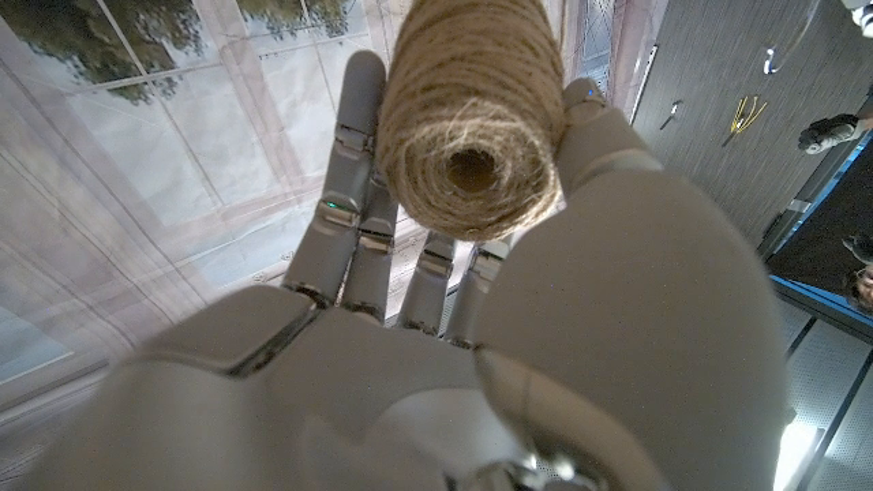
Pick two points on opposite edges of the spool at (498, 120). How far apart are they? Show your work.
True size: about 5.5 cm
Edges: (379, 120), (564, 120)
Size in the image = 564 - 379 = 185 px
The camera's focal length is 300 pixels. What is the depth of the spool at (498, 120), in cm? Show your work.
Distance from the camera = focal length * true size / size in the image = 300 * 5.5 / 185 = 8.9 cm
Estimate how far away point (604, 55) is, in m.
0.700
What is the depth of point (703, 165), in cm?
164.3
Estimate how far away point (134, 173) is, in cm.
37.7
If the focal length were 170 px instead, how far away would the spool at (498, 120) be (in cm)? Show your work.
Distance from the camera = focal length * true size / size in the image = 170 * 5.5 / 185 = 5.1 cm
